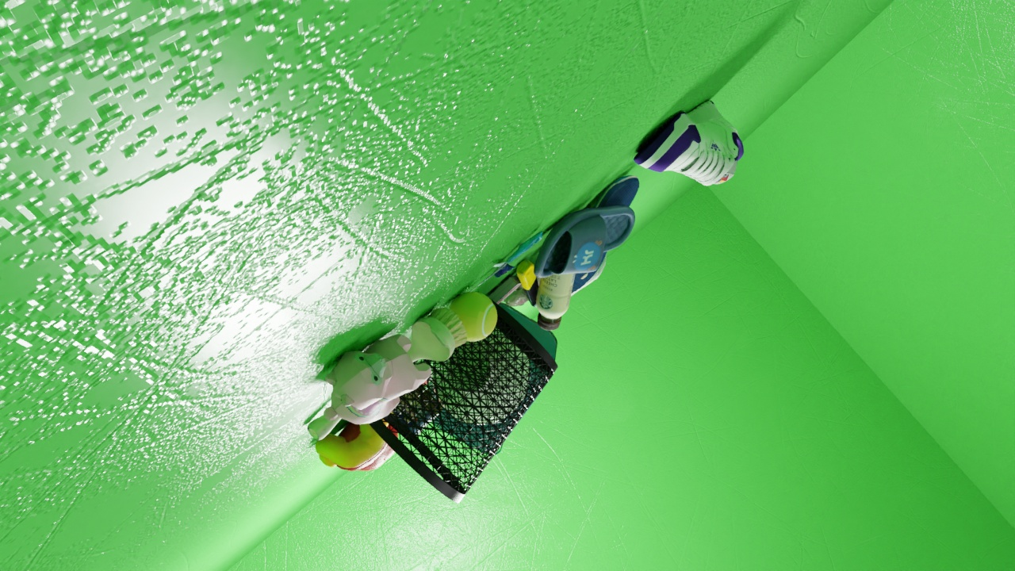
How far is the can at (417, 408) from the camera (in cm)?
124.7
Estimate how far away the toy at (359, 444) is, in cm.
128.6
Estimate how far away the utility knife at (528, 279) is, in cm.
120.7
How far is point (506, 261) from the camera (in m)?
0.969
